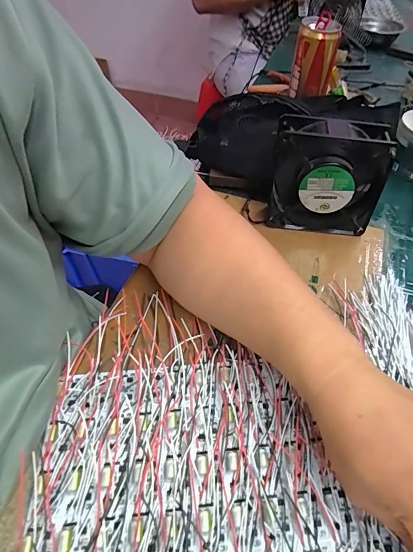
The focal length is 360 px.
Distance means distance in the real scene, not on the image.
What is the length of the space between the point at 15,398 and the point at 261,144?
1.235 ft

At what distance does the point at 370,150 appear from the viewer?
33.8 cm

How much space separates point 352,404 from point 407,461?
0.041 metres

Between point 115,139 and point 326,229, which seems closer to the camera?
point 115,139

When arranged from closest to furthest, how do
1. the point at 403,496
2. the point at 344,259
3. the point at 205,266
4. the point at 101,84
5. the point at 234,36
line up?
the point at 403,496 < the point at 101,84 < the point at 205,266 < the point at 344,259 < the point at 234,36

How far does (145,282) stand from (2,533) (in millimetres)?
217

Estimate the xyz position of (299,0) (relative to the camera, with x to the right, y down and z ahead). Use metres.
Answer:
(0.271, -0.778, 1.019)

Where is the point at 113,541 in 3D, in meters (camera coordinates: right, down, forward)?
(-0.060, 0.176, 0.237)

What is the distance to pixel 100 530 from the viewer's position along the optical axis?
23.5cm

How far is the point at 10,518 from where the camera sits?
0.254m

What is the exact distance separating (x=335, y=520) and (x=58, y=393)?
0.232m

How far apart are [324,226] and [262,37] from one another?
953 mm

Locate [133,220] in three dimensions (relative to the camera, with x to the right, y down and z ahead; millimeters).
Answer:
(-55, -43, 291)

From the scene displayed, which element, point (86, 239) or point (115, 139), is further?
point (86, 239)

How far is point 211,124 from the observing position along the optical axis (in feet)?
1.704

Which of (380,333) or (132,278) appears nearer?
(380,333)

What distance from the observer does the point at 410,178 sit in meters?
0.490

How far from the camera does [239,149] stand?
0.473 m

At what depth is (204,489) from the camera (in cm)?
25.2

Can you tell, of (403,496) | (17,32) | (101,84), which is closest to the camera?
(403,496)

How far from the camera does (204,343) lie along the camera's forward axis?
1.066 ft

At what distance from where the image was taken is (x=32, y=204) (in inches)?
10.13

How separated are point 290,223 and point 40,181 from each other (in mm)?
277
